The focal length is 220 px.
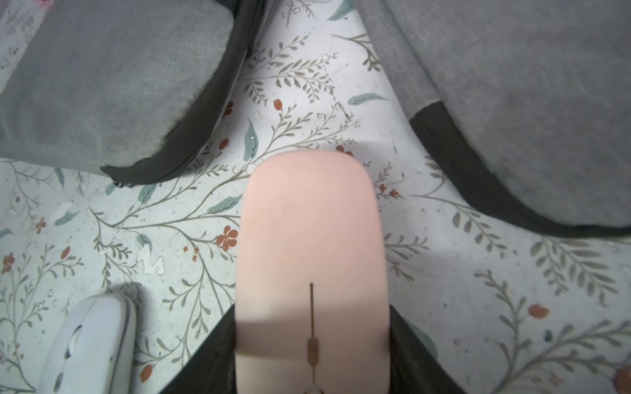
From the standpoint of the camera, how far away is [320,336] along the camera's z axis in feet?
0.28

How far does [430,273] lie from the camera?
0.349 ft

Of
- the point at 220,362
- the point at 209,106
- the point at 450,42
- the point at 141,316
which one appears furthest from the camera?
the point at 141,316

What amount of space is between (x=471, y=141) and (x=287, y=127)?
0.351ft

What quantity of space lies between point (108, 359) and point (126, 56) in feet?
0.65

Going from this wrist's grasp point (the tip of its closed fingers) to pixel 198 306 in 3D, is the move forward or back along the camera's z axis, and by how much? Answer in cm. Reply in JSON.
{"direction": "forward", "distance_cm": 4.5}

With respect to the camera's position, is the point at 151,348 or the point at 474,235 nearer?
the point at 474,235

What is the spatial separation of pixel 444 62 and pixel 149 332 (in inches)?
8.92

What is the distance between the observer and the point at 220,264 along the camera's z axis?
143mm

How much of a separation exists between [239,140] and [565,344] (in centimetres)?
19.6

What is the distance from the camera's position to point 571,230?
0.08m

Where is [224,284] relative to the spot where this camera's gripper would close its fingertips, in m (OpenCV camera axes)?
(-0.055, 0.002, 0.043)

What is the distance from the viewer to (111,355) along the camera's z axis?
0.13 metres

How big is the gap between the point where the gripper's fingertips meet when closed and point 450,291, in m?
0.06

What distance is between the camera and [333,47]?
16.0 centimetres

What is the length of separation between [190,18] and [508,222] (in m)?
0.21

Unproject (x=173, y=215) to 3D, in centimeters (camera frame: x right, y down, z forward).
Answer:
(-10.4, 1.4, 16.5)

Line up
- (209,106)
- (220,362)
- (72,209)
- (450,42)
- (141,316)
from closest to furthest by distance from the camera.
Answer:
(220,362) < (450,42) < (209,106) < (141,316) < (72,209)

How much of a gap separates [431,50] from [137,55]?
19.8 cm

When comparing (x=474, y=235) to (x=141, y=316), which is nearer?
(x=474, y=235)

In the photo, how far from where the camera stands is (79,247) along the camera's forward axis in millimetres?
188

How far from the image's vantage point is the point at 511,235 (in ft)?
0.33

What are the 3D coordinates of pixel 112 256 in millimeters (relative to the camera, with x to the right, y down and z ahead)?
(-158, 45, 174)

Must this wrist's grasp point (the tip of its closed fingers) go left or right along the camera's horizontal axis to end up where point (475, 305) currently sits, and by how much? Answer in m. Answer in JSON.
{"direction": "right", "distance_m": 0.072}

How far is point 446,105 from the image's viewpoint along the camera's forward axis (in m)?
0.10

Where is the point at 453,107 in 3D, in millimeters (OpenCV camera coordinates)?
(64, -37, 101)

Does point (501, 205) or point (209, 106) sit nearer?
point (501, 205)
